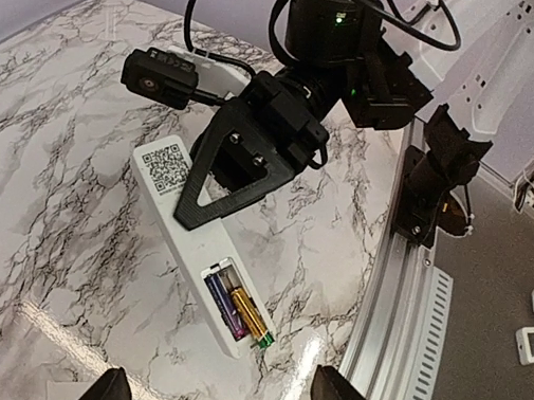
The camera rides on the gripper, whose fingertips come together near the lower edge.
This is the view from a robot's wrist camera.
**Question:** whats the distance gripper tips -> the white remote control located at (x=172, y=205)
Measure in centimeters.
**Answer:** about 14 cm

